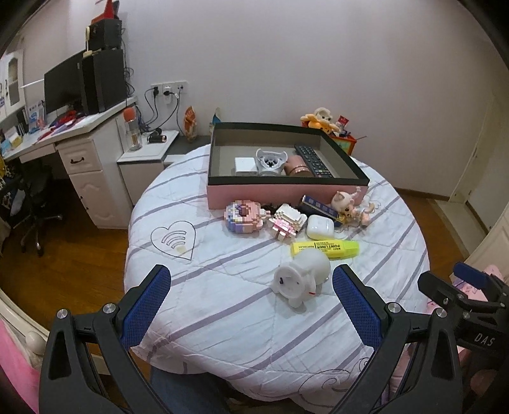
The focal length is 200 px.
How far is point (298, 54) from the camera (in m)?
0.893
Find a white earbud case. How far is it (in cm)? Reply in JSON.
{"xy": [319, 226], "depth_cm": 26.8}
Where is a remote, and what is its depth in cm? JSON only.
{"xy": [313, 156], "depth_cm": 42.1}
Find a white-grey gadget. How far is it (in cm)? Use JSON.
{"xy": [270, 160], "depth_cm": 35.1}
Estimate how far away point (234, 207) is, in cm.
27.5
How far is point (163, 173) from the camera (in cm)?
36.6
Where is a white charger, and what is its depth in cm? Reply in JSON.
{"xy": [245, 165], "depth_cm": 34.9}
